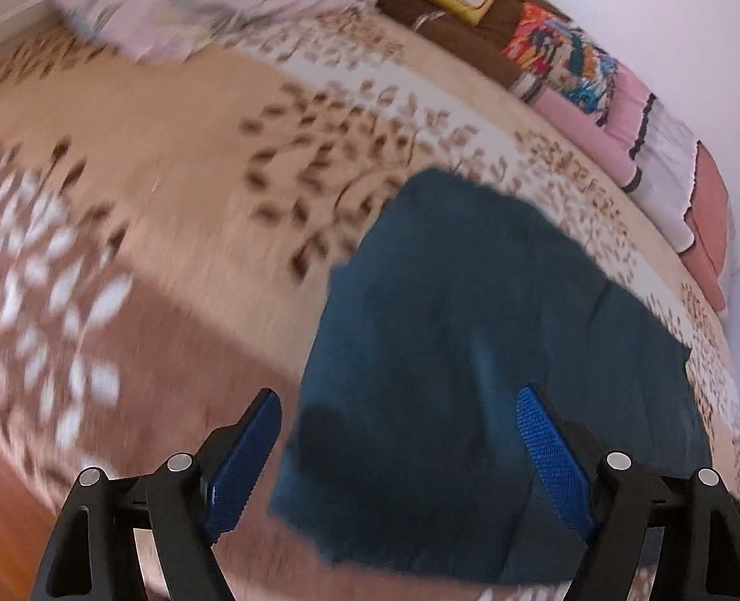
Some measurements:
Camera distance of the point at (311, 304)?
24.5 centimetres

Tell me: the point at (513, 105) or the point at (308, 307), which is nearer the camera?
The point at (308, 307)

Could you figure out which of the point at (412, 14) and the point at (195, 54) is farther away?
The point at (412, 14)

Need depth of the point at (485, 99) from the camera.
63.2 centimetres

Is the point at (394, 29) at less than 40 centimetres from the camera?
Nope

